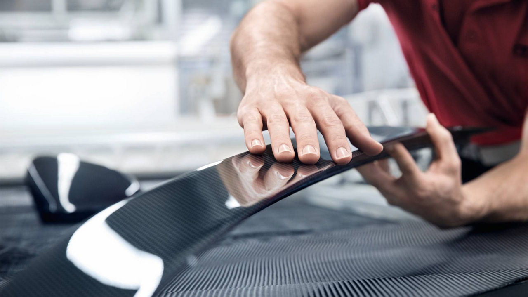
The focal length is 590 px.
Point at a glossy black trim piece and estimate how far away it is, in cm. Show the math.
Location: (75, 187)
Edge pixels: (26, 184), (138, 189)
Size in the image = sqrt((138 - 26)**2 + (189 - 184)**2) = 112 px
True size ~ 20.0 cm
Depth = focal length * true size / size in the image = 590 * 20.0 / 112 = 105.4 cm
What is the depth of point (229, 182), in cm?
53.4
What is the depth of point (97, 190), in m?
1.074
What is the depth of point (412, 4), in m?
0.975
